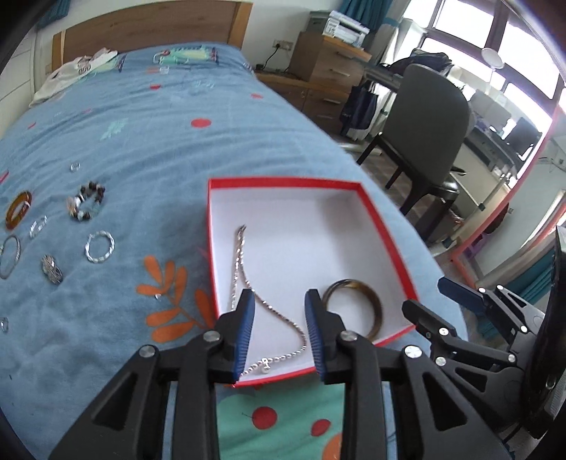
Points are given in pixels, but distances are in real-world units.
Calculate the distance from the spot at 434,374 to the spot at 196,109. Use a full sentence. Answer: The Euclidean distance from the spot at 434,374 to the spot at 196,109 measures 576 mm.
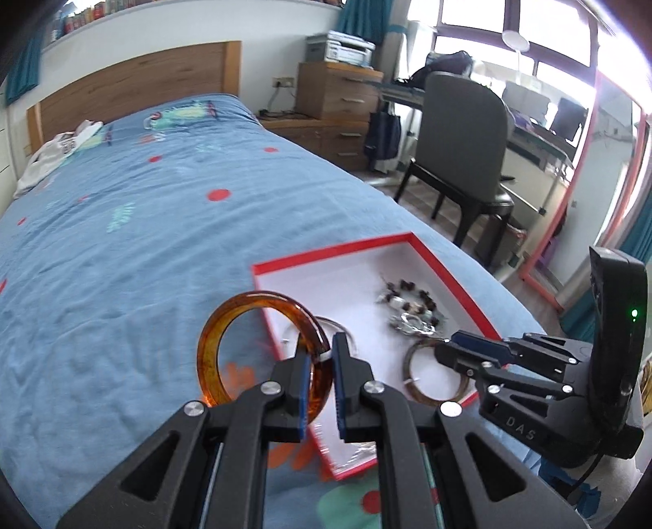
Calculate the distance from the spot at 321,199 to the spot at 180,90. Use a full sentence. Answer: The Euclidean distance from the spot at 321,199 to the spot at 180,90 measures 1476 mm.
